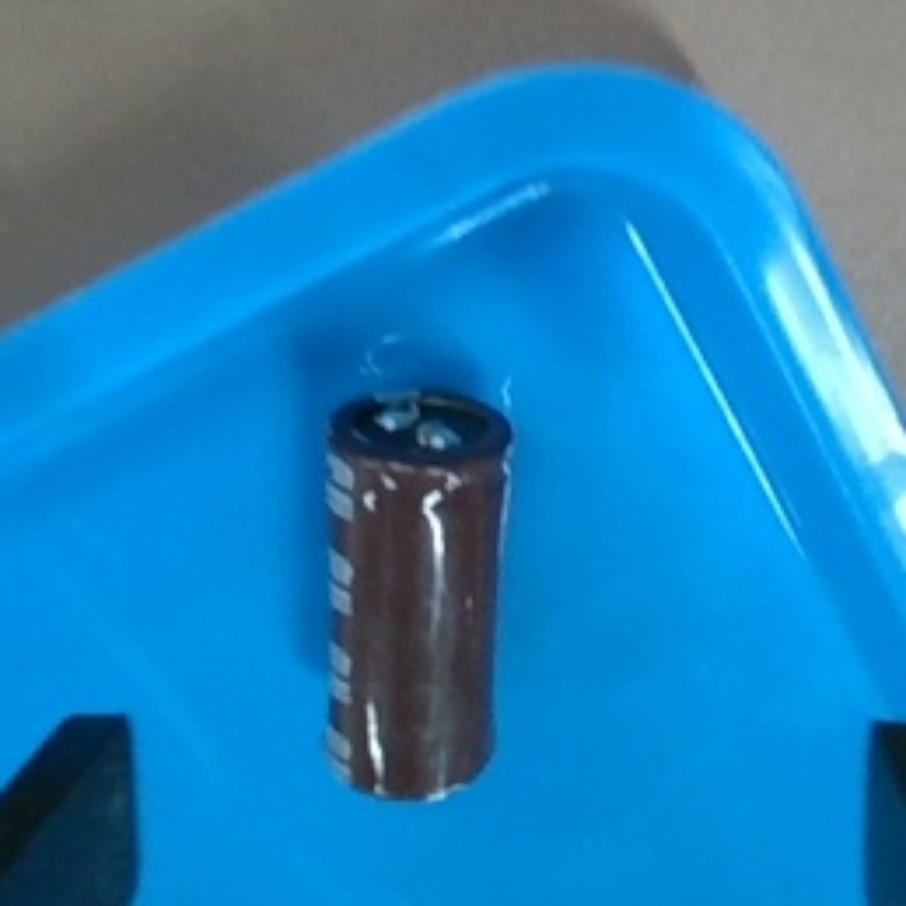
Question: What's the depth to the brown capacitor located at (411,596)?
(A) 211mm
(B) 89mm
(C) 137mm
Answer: (A) 211mm

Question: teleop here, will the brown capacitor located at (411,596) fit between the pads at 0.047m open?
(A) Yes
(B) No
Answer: (A) Yes

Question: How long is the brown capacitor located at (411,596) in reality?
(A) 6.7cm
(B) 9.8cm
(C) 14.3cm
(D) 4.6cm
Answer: (A) 6.7cm

